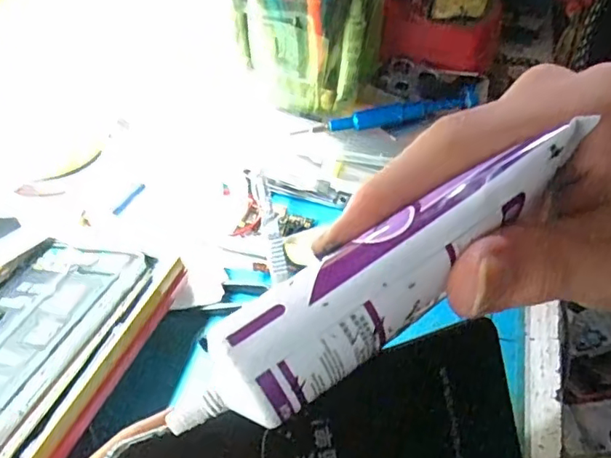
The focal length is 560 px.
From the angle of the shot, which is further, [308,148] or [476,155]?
[308,148]

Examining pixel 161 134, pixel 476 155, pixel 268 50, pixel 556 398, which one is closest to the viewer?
pixel 476 155

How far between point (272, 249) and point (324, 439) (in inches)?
6.20

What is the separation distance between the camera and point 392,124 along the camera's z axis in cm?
35.6

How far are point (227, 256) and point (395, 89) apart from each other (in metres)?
0.17

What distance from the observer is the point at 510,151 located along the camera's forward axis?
14.7cm

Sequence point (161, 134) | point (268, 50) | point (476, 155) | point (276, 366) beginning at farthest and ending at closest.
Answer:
point (161, 134)
point (268, 50)
point (476, 155)
point (276, 366)

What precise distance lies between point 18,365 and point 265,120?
20.6cm

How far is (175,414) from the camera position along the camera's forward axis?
0.13m

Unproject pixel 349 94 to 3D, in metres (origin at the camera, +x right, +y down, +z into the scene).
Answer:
(0.028, -0.084, 0.362)

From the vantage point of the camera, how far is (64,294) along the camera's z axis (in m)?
0.27

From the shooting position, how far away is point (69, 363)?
24.0cm

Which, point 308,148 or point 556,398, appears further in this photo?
point 308,148

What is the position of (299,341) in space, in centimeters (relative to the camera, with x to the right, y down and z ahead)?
(-0.1, 2.6, 12.5)

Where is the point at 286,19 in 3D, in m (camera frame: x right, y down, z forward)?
(-0.011, -0.117, 0.327)

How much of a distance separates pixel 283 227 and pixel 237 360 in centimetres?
21.0

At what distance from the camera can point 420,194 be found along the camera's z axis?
5.78 inches

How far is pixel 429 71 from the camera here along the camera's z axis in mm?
396

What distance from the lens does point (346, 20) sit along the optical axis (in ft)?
1.09

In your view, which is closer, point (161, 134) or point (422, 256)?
point (422, 256)

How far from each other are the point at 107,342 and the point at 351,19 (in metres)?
0.22

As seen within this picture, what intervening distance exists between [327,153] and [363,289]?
0.23 metres

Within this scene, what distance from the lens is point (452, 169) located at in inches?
5.86
